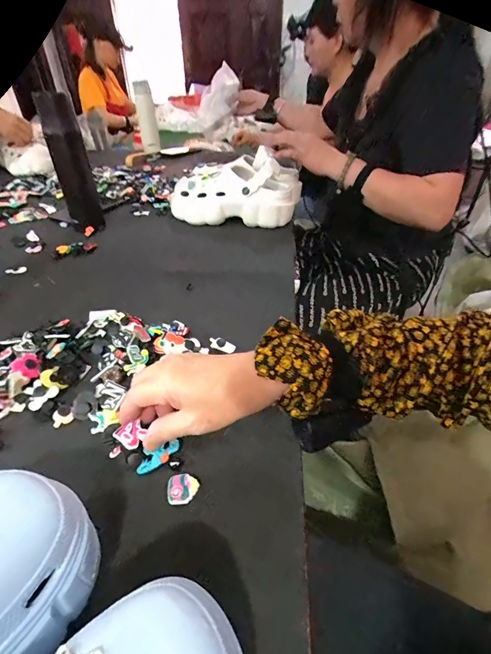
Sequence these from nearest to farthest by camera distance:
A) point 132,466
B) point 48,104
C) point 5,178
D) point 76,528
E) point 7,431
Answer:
point 76,528 → point 132,466 → point 7,431 → point 48,104 → point 5,178

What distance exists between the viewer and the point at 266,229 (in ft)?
2.311

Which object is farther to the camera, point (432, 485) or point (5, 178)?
point (5, 178)

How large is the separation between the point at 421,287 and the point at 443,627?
752 mm

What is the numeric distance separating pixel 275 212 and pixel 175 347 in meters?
0.426

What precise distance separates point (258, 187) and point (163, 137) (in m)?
2.260

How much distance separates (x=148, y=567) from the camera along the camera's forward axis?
24.0 cm

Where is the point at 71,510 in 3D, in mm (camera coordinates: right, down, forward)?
(-103, 109, 200)

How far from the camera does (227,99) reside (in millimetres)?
1230

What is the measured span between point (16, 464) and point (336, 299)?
2.425 feet

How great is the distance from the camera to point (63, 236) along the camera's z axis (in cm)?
68.6

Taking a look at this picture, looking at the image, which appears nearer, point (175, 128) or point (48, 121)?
point (48, 121)

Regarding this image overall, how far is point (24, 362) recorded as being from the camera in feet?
1.188

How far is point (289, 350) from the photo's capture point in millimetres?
275

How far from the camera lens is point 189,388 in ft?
0.860

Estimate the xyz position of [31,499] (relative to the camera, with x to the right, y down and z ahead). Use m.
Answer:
(-0.120, 0.097, 0.190)

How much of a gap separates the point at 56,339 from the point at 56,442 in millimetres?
137

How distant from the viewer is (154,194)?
864mm

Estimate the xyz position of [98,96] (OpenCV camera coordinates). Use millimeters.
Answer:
(-989, -1555, 2267)

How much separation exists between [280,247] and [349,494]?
50.5 centimetres

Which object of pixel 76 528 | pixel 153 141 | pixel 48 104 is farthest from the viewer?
pixel 153 141

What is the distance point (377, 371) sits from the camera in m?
0.282
